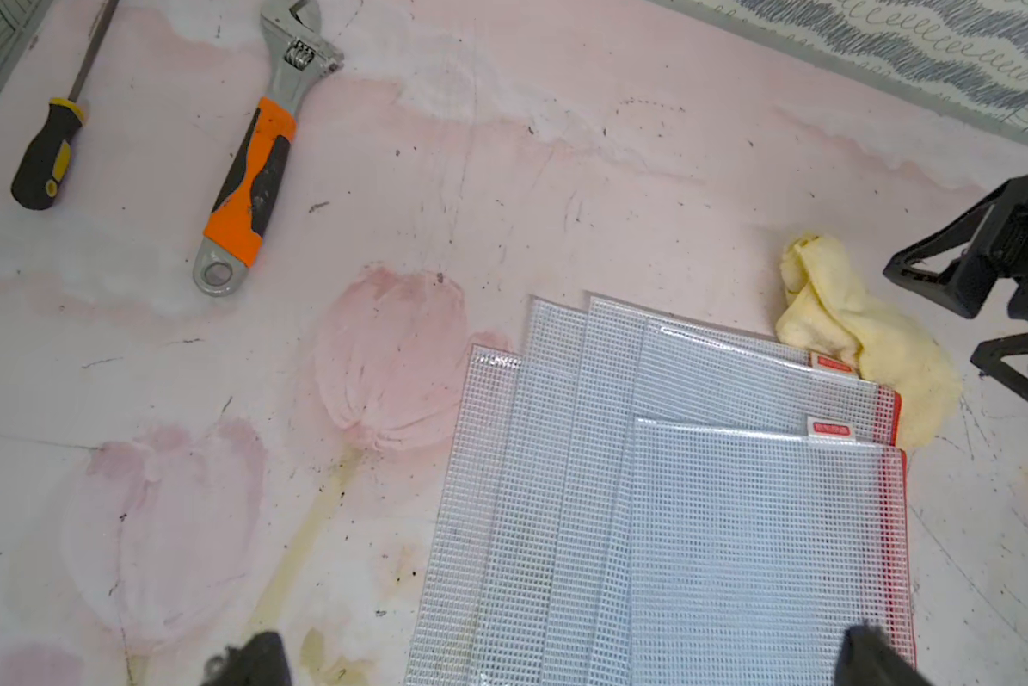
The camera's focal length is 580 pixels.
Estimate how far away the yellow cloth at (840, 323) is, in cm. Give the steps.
True span ≈ 15.2 cm
Opposite edges: (781, 262), (940, 425)
Apparent span = √((940 - 781)² + (425 - 262)²) = 228 px
Distance from the camera = focal length · true span / apparent span = 580 · 15.2 / 228 = 38.7 cm
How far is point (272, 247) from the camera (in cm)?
33.1
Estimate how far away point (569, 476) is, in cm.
33.7
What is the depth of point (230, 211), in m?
0.316
